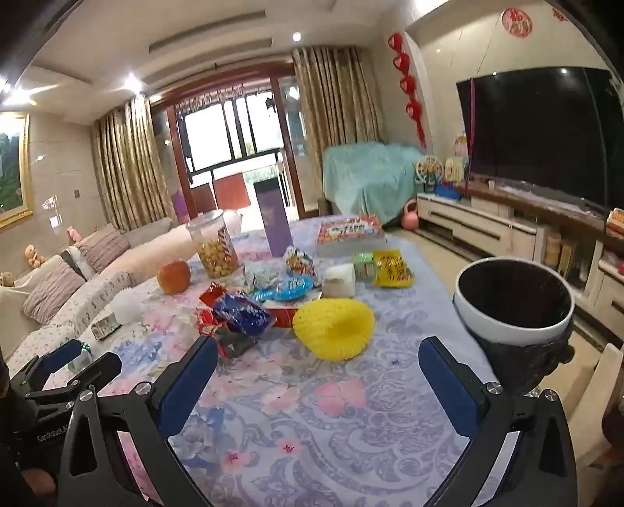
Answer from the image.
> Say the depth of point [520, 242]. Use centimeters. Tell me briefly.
From the lens, point [520, 242] is about 92.0 cm away.
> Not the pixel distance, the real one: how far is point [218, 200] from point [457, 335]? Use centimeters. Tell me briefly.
Taking depth into account, point [218, 200] and point [457, 335] are 382.2 cm apart.
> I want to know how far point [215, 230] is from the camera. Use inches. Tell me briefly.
The depth of point [215, 230] is 20.6 in.
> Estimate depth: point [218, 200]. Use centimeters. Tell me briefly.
Relative to the camera, point [218, 200] sits at a depth of 345.6 cm.
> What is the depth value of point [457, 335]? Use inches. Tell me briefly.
In this image, the depth of point [457, 335] is roughly 9.5 in.
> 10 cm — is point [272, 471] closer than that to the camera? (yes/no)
No.
